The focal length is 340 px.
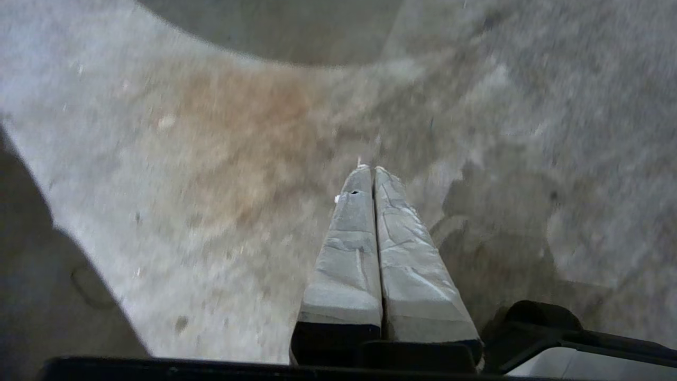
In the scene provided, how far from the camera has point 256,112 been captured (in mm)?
582

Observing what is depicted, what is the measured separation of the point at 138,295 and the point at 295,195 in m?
0.309

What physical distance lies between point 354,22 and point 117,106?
43.1 cm

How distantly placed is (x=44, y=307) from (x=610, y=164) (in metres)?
0.996

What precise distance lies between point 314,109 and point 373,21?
0.188 metres

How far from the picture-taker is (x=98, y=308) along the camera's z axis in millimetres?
564

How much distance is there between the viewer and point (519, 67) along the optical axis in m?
0.599

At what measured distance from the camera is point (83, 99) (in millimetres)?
578

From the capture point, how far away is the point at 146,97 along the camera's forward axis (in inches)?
22.81

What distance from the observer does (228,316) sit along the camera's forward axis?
1.849 feet

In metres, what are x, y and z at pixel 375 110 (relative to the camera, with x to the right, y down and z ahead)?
(0.063, -0.145, 0.588)

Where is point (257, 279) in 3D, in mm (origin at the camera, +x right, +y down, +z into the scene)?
(-134, 141, 567)

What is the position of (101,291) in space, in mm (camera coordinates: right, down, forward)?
(-395, 162, 566)

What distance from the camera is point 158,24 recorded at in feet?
1.924

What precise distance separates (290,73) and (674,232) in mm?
722

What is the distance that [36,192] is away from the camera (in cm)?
57.2

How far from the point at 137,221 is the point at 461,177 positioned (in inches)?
21.82

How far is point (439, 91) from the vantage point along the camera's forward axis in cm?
59.3
